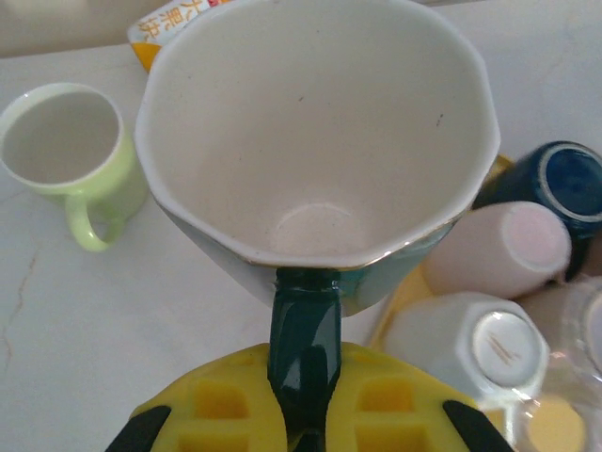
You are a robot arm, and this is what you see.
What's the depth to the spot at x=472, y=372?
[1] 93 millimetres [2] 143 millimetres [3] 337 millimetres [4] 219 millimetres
4
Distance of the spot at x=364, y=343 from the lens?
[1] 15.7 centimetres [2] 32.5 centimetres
2
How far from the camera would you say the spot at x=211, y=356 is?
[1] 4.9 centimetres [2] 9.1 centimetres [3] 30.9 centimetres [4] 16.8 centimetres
3
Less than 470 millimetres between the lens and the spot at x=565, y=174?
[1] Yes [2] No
1
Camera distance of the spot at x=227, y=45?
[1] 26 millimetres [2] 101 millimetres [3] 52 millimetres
2
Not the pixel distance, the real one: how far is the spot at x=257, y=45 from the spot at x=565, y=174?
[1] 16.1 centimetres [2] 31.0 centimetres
2
